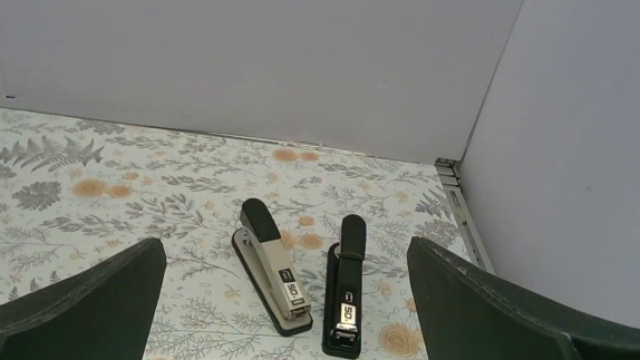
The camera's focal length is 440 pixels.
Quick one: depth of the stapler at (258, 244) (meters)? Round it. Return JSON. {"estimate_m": 0.47}
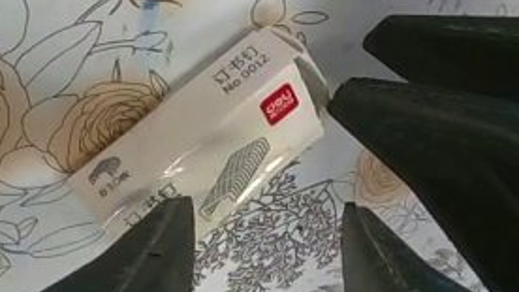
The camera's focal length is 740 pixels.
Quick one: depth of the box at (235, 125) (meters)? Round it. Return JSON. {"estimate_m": 0.16}
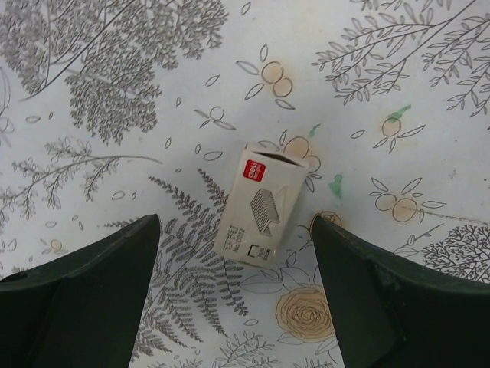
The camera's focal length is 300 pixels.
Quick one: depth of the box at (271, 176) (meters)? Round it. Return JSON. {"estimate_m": 0.13}
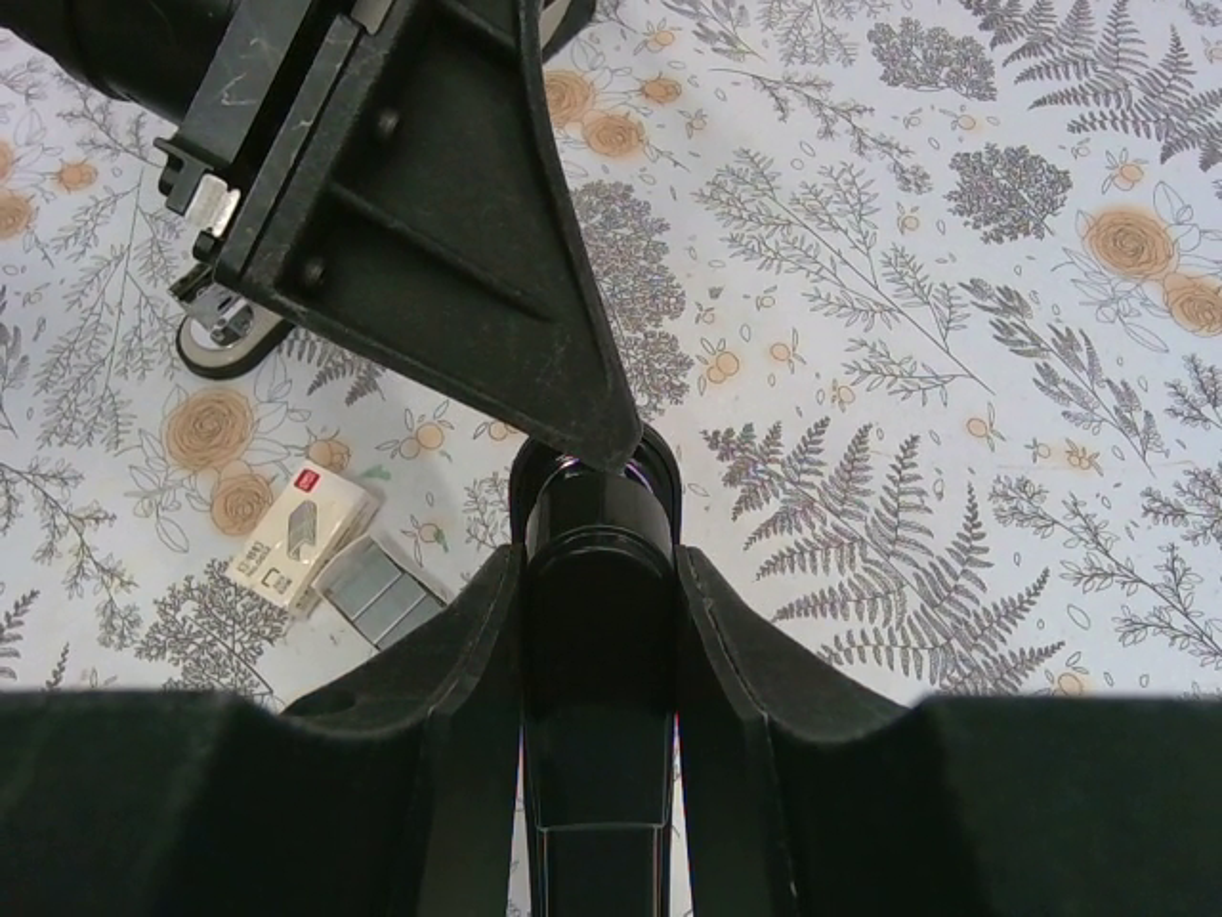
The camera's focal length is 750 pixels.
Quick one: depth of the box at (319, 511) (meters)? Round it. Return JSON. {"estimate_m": 0.29}
